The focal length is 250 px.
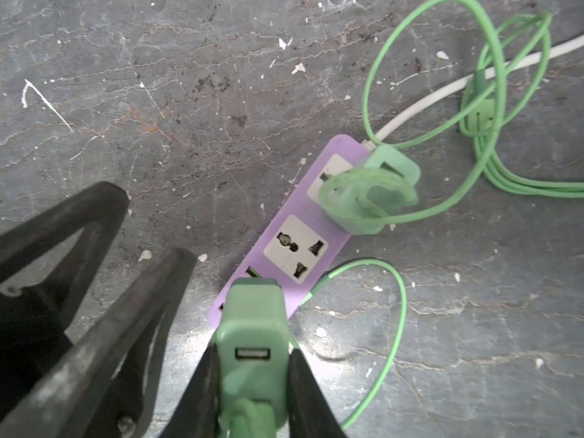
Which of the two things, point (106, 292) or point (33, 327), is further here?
point (106, 292)

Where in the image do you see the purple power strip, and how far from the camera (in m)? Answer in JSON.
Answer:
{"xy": [294, 248], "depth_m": 0.174}

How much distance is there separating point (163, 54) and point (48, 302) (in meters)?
0.205

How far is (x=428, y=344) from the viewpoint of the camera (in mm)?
206

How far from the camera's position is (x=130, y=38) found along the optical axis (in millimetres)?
202

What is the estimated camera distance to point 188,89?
20.3cm

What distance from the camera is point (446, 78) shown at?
0.212 m

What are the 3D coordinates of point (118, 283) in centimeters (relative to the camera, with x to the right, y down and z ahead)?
(-15.3, 5.3, 19.6)

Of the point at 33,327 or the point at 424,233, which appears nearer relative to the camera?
the point at 33,327

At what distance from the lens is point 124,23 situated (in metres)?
0.202

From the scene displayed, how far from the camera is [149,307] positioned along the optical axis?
0.067 meters

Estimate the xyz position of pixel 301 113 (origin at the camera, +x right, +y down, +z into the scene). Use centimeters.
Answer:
(0.6, -8.2, 20.6)

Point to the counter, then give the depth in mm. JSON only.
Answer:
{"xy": [148, 113], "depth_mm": 201}

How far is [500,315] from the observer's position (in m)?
0.209

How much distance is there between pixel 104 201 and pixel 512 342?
278mm

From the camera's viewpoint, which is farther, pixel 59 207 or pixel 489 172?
pixel 489 172

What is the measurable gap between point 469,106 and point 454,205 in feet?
0.218

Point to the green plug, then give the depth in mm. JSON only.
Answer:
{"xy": [250, 322], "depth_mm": 85}

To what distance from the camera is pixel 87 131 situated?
19.8 centimetres
